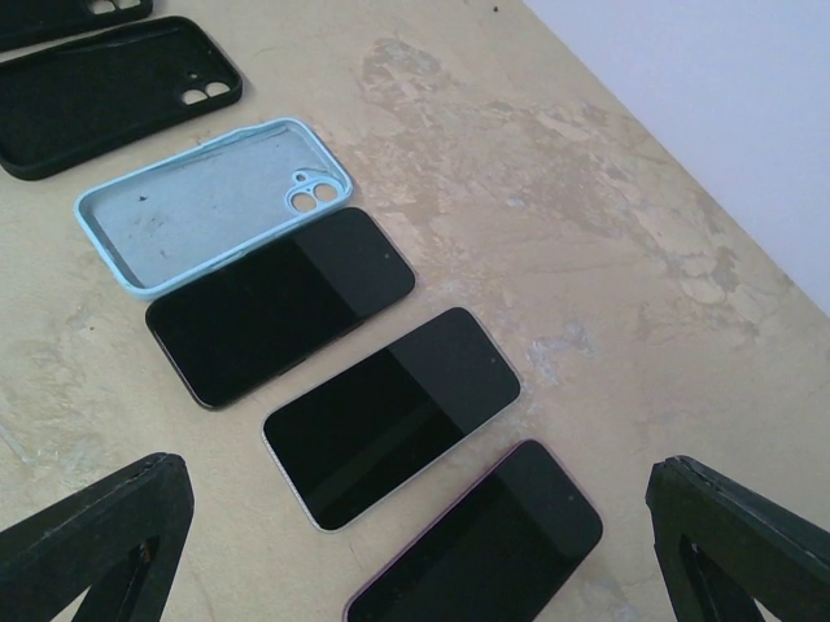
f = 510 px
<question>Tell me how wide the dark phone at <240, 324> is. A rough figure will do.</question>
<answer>7 cm.</answer>
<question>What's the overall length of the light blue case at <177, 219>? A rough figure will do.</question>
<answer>15 cm.</answer>
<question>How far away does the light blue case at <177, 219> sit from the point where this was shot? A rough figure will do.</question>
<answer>30 cm.</answer>
